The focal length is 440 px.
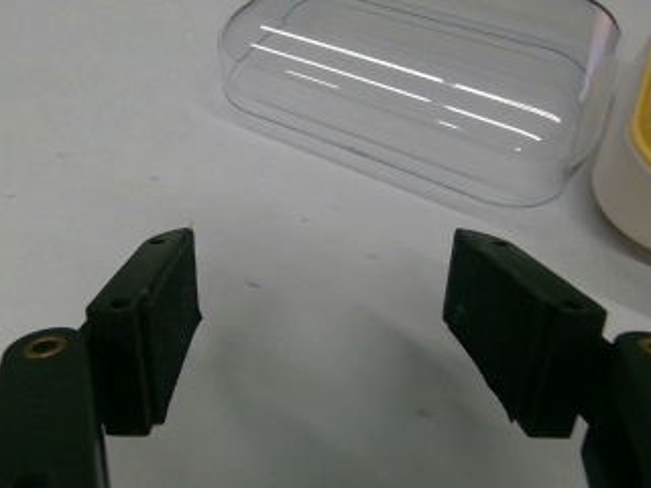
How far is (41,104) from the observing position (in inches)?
6.33

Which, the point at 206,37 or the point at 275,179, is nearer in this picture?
the point at 275,179

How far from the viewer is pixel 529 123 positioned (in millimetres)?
166

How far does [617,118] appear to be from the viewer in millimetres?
132

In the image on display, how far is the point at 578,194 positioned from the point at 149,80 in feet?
0.526

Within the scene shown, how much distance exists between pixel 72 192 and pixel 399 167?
4.28 inches

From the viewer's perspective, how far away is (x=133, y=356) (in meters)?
0.064

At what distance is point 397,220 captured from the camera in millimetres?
138

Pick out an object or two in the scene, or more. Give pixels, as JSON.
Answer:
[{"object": "clear lid", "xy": [424, 92]}]

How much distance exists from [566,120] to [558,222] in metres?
0.049

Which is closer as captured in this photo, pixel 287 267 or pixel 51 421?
pixel 51 421

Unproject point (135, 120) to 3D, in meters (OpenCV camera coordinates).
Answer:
(-0.071, -0.046, 0.158)

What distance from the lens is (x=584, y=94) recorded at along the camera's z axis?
0.177 m

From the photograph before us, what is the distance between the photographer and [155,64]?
0.582ft

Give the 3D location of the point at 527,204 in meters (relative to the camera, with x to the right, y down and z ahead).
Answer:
(0.063, -0.012, 0.145)

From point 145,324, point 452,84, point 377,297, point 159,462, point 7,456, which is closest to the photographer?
point 7,456

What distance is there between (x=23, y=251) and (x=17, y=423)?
96 millimetres

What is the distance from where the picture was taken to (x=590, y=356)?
0.233 ft
